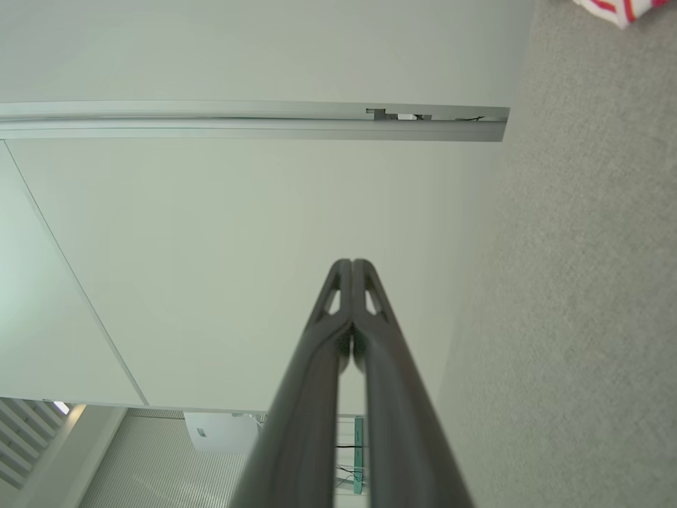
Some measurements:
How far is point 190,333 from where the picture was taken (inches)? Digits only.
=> 40.6
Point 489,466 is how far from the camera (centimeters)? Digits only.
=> 33.8
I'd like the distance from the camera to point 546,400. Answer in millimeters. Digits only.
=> 233
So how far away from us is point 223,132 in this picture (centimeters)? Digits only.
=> 66.6
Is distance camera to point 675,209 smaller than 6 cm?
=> no
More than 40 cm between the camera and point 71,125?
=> yes
